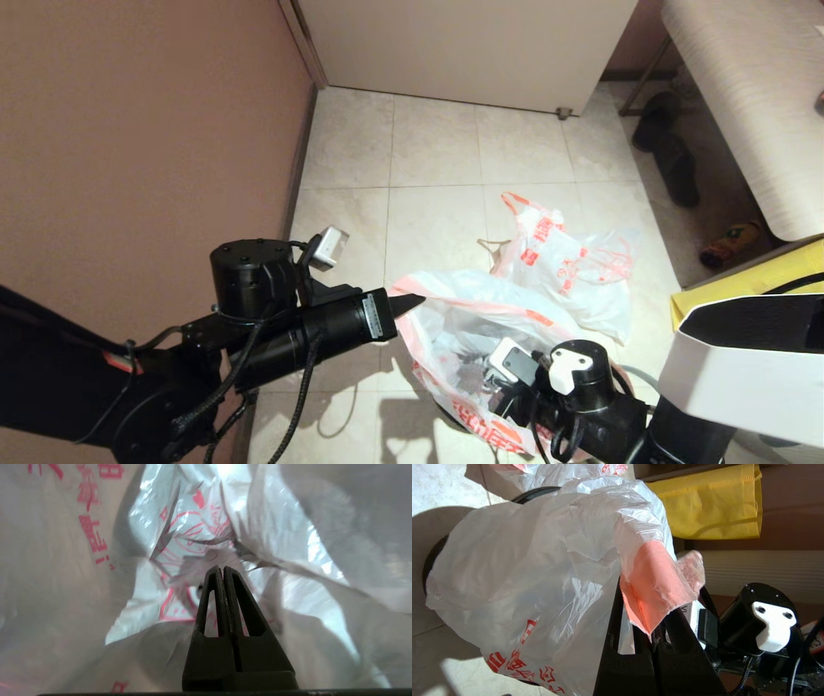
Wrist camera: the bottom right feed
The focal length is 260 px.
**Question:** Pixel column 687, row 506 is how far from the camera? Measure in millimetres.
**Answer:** approx. 745 millimetres

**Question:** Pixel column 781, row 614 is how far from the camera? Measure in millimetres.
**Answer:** approx. 225 millimetres

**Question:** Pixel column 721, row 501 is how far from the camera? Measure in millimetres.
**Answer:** approx. 691 millimetres

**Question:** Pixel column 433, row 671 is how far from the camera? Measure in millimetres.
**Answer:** approx. 468 millimetres

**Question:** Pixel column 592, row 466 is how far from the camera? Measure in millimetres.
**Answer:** approx. 413 millimetres

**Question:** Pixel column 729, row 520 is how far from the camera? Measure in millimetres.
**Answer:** approx. 700 millimetres

